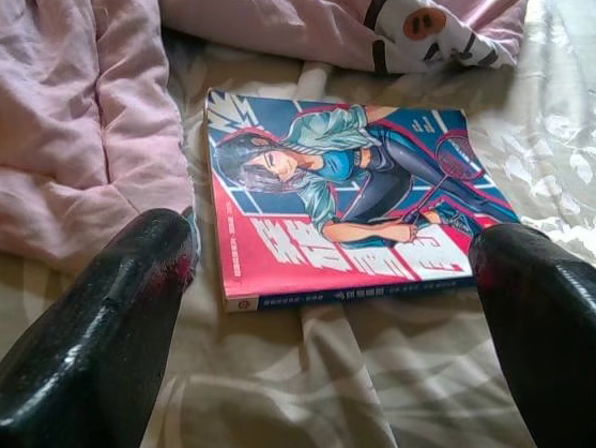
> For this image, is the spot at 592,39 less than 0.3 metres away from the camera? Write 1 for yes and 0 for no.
0
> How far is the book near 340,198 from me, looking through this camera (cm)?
26.5
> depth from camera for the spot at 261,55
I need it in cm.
33.8
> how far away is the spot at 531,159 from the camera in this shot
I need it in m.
0.359
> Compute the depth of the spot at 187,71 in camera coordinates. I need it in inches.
12.6
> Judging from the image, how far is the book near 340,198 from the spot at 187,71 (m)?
0.158
